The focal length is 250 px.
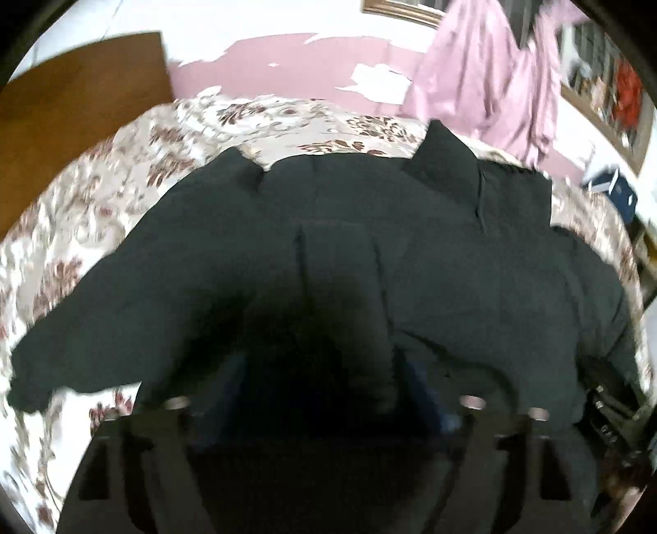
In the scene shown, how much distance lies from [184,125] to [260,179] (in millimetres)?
726

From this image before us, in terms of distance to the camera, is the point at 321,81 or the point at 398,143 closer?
the point at 398,143

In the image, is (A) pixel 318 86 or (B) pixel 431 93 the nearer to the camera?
(B) pixel 431 93

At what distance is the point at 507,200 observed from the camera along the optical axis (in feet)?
0.80

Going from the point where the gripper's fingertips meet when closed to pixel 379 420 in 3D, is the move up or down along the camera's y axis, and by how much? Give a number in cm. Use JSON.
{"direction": "down", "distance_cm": 2.1}

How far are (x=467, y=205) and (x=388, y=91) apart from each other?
0.82 metres

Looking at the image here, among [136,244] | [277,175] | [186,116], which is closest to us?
[136,244]

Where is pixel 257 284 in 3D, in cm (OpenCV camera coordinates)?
(-3.5, -0.1, 13.2)

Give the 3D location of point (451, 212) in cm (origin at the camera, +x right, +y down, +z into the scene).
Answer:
(12.2, -7.1, 21.4)

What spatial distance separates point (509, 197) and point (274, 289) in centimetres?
30.7

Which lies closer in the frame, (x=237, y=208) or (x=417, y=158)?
(x=237, y=208)

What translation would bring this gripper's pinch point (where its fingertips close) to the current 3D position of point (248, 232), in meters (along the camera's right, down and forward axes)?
(-0.047, -0.069, 0.020)

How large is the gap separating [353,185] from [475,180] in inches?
6.31

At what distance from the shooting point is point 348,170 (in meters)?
0.23

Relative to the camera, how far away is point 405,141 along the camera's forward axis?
56.3cm

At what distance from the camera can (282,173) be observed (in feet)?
0.72

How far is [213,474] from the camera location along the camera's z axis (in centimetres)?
4.3

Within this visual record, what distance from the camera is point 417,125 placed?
0.58 meters

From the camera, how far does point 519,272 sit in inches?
6.85

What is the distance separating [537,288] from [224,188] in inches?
10.82

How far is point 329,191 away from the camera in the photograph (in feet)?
0.65

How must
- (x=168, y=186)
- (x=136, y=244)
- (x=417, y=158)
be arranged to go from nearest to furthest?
(x=136, y=244) < (x=417, y=158) < (x=168, y=186)

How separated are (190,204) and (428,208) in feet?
0.65

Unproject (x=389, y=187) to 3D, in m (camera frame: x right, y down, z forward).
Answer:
(0.061, -0.092, 0.216)

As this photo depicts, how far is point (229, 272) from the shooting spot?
0.13 m

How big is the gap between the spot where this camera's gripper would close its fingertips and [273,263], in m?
0.06

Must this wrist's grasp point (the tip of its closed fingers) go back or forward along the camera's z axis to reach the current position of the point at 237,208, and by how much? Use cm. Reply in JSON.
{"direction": "forward", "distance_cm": 3.4}
